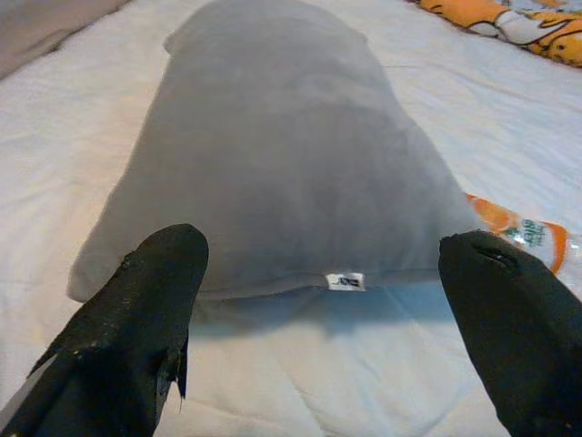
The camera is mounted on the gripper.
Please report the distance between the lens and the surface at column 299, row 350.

28.5 centimeters

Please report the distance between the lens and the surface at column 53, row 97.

54.0 centimeters

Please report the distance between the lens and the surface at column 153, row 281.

7.1 centimeters

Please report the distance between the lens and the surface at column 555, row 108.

59.7 centimeters

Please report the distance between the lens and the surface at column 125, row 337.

6.0 centimeters

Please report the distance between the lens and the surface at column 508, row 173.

46.0 centimeters

